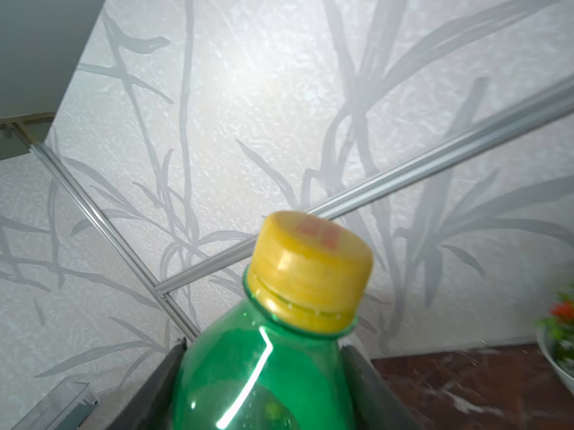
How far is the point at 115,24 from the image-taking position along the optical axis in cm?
45.6

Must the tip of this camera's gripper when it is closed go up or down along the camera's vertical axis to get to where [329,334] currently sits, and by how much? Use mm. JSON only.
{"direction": "up", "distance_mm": 19}

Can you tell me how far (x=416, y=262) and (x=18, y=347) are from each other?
90.9 centimetres

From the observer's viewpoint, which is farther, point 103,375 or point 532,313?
point 103,375

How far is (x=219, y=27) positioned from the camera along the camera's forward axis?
41.8 cm

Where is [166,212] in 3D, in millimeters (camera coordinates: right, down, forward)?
(-342, -6, 649)

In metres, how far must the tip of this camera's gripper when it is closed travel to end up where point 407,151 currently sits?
0.427

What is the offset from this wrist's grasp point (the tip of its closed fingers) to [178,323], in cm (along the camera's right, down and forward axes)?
(-37.7, 30.9, 72.4)

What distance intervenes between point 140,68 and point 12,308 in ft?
2.010

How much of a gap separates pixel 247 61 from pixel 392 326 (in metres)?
0.620

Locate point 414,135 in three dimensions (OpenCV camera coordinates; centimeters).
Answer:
(20.3, -12.0, 42.0)

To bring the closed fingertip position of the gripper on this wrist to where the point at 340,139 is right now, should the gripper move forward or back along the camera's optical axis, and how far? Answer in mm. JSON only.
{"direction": "forward", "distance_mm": 359}

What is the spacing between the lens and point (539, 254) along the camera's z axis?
45.2 cm

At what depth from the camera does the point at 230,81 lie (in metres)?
0.454

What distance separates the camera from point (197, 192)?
59.1 centimetres

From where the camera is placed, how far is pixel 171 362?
75 millimetres

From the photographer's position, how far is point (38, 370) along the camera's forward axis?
1.675ft

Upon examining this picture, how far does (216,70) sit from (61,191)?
63.1cm

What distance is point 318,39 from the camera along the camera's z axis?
0.394 meters

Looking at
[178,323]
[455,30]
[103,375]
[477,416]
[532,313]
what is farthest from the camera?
[178,323]

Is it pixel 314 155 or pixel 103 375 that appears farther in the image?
pixel 103 375

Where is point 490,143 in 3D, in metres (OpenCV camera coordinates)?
(0.285, -0.094, 0.379)

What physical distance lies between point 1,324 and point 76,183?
390 mm

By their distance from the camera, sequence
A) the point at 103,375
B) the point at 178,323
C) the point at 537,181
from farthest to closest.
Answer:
1. the point at 178,323
2. the point at 103,375
3. the point at 537,181

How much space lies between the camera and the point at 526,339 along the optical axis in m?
0.496

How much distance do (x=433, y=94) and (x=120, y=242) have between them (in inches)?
34.64

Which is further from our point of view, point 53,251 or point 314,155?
point 53,251
